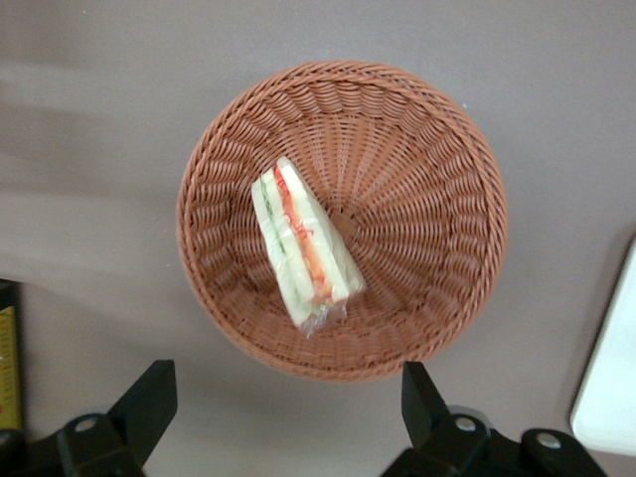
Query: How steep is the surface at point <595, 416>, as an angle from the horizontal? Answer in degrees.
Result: 0
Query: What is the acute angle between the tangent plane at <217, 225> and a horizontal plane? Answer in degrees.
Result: 60
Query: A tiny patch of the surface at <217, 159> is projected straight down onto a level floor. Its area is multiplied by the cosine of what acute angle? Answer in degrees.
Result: 61
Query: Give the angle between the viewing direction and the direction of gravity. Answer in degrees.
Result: 15
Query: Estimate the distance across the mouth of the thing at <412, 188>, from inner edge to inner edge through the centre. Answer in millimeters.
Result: 273
